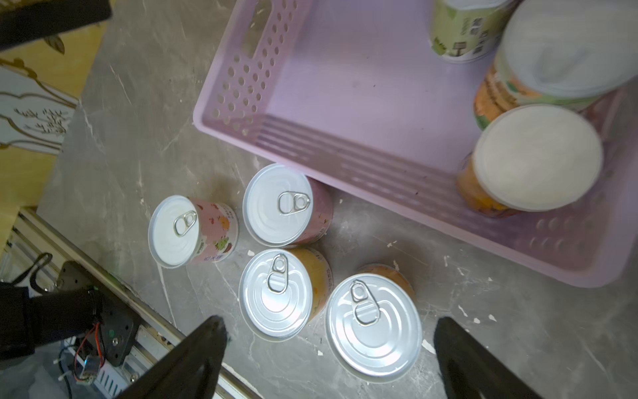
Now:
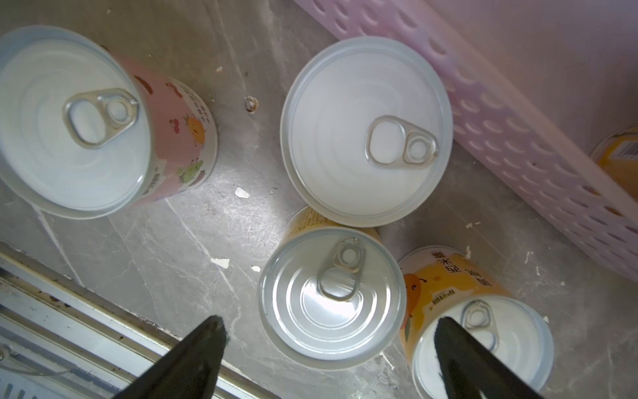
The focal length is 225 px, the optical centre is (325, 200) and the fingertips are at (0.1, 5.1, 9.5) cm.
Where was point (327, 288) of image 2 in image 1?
[273, 286]
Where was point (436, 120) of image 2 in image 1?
[305, 186]
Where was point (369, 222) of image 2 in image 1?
[285, 243]
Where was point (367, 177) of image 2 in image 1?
[281, 221]
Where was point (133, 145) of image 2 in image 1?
[194, 232]
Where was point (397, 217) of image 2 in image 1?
[299, 237]
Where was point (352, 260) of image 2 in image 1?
[281, 266]
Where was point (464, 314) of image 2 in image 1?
[351, 291]
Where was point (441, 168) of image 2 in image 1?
[312, 207]
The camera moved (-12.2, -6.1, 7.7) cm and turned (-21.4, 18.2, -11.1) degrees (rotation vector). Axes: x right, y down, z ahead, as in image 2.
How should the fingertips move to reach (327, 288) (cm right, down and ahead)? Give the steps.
In image 1: (273, 286)
Lens distortion: small
Corrected for the turn = (273, 286) rotated by (21.4, -18.2, 11.1) degrees = (185, 184)
Disparity in x = 185 - 327 = -142 px
Pixels from centre = 185 - 325 = -140 px
Depth = (focal length * move right - pixels from centre * move ahead) / disparity = (225 * (-12.2) - (-140) * 7.7) / (-142) = (-2745 - (-1078)) / (-142) = -1667 / (-142) = 11.7 cm
Right of the camera ~ 0.1 cm
Down from the camera ~ 4.3 cm
Offset = (right, down, depth) - fingertips = (0.1, 4.3, 11.7) - (0.1, 5.1, 9.5) = (0.0, -0.8, 2.2) cm
Would closing now pinch that exact spot? no
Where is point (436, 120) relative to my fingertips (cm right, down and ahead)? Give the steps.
In image 1: (305, 186)
Lens distortion: small
Corrected for the turn = (305, 186) rotated by (21.4, -18.2, 11.1) degrees = (234, 77)
Disparity in x = 234 - 436 = -202 px
Pixels from centre = 234 - 325 = -91 px
Depth = (focal length * move right - pixels from centre * move ahead) / disparity = (225 * (-12.2) - (-91) * 7.7) / (-202) = (-2745 - (-700.7)) / (-202) = -2044.3 / (-202) = 10.1 cm
Right of the camera ~ 5.0 cm
Down from the camera ~ -3.4 cm
Offset = (right, down, depth) - fingertips = (5.0, -3.4, 10.1) - (0.1, 5.1, 9.5) = (4.9, -8.5, 0.6) cm
Would closing now pinch that exact spot? no
